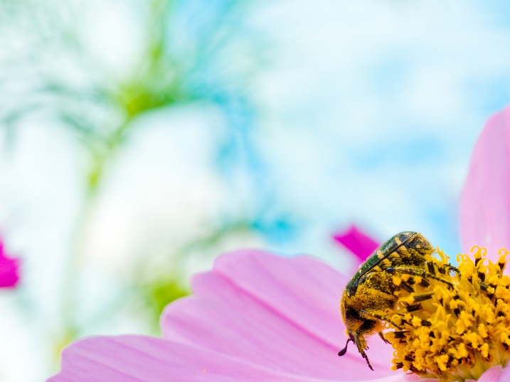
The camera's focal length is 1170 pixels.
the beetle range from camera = 8.9 centimetres
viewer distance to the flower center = 8.8 centimetres
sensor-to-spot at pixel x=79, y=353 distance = 9.0 centimetres
